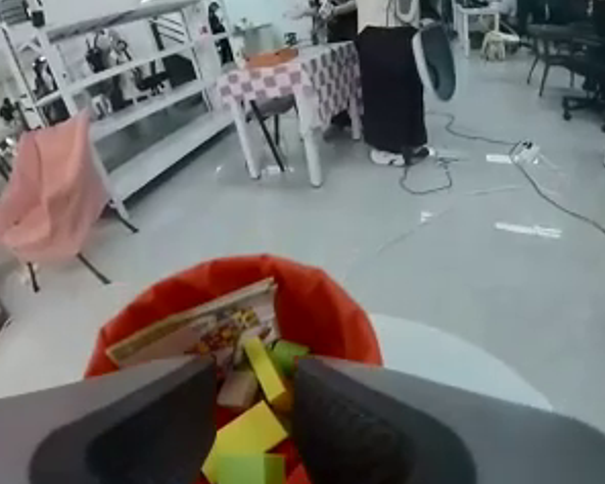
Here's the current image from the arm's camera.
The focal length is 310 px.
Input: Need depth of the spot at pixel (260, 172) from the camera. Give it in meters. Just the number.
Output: 2.150
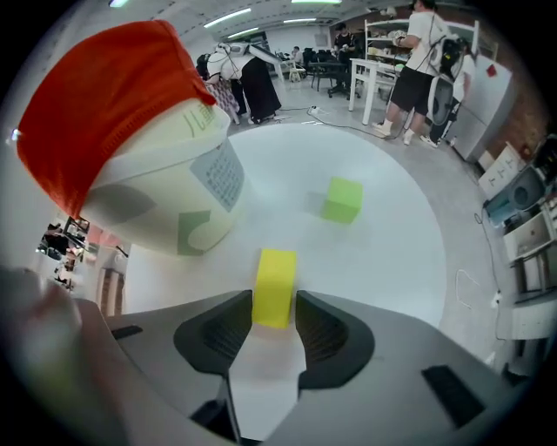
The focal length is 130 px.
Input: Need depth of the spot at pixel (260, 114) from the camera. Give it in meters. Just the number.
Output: 1.440
